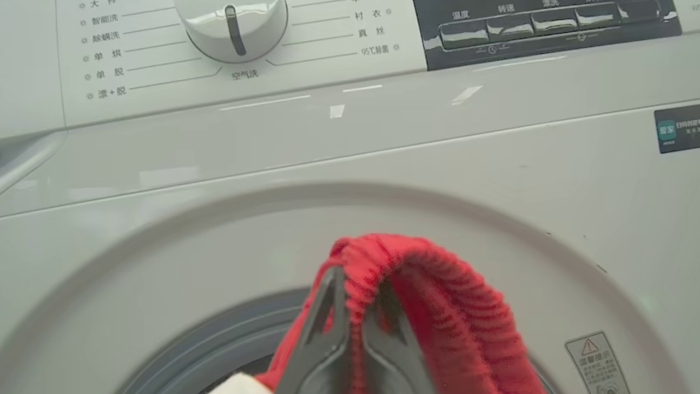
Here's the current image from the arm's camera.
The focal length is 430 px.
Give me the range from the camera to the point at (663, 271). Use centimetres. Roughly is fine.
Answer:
23
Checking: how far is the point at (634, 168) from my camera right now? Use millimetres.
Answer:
230
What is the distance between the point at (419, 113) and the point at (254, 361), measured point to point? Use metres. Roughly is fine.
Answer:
0.16
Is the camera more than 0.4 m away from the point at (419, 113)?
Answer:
no
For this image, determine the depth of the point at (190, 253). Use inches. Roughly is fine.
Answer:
9
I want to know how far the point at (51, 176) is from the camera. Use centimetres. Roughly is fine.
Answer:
21
